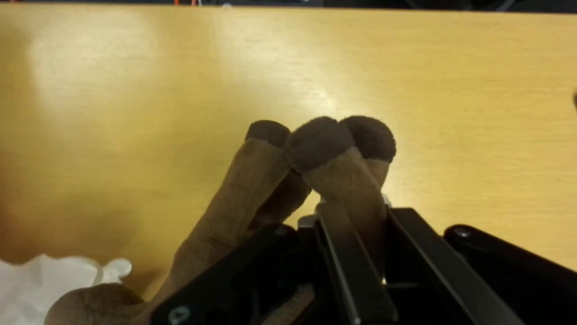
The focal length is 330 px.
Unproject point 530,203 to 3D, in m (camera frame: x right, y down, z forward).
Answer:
(0.249, 0.041, 0.343)

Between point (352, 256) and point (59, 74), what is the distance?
1.083 ft

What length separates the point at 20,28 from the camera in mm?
304

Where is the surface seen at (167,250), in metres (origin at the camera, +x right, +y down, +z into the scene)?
(-0.115, 0.081, 0.310)

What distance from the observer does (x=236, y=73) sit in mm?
320

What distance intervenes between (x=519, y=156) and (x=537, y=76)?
3.42 inches

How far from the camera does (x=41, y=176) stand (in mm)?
301

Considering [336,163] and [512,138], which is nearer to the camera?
[336,163]

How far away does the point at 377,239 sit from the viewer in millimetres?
134

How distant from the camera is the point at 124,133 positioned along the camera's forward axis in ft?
1.015

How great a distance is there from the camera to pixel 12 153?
300 mm

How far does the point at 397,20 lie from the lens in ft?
1.098

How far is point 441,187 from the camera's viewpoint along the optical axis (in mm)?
335

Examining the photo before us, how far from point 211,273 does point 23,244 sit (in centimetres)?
30.3

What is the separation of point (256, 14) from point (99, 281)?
0.288m

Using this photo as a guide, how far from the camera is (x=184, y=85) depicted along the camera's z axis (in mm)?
315

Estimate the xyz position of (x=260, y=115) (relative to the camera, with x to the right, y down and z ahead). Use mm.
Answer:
(-29, -47, 320)

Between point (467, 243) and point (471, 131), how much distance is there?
26.2 cm

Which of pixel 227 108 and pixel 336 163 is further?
pixel 227 108

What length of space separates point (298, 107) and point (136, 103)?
15.2 cm
